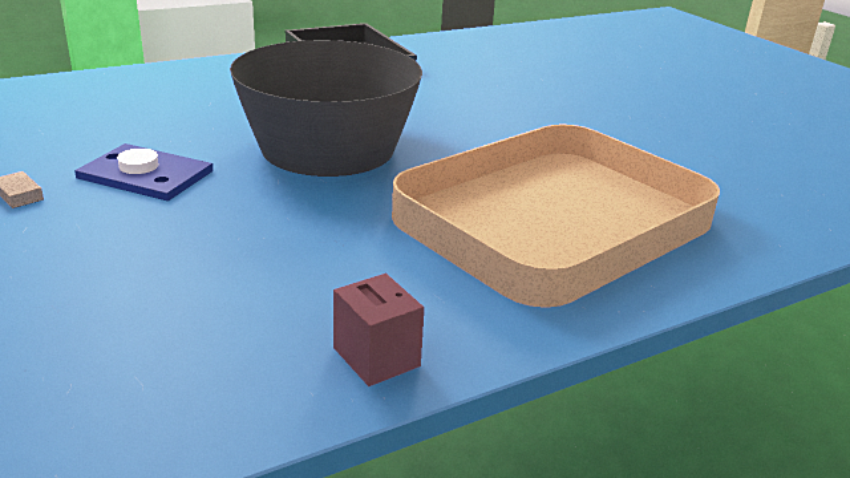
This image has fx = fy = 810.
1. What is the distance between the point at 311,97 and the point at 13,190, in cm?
roughly 42.2 centimetres
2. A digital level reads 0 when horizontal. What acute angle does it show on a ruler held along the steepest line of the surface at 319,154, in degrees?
roughly 72 degrees
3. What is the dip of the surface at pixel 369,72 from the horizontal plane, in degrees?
roughly 74 degrees
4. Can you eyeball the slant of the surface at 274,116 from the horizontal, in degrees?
roughly 74 degrees
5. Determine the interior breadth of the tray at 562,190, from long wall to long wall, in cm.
roughly 25.5 centimetres
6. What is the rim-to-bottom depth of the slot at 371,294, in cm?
roughly 0.5 centimetres
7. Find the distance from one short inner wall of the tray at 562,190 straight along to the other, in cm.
roughly 33.0 centimetres
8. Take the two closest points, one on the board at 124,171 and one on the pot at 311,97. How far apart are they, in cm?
roughly 6.6 centimetres
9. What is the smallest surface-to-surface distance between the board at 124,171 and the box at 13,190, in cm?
roughly 5.1 centimetres
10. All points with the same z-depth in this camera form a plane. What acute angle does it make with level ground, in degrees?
roughly 60 degrees
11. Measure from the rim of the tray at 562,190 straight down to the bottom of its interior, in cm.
roughly 4.2 centimetres
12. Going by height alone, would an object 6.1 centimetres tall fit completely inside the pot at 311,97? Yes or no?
yes
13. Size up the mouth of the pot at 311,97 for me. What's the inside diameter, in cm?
roughly 24.5 centimetres
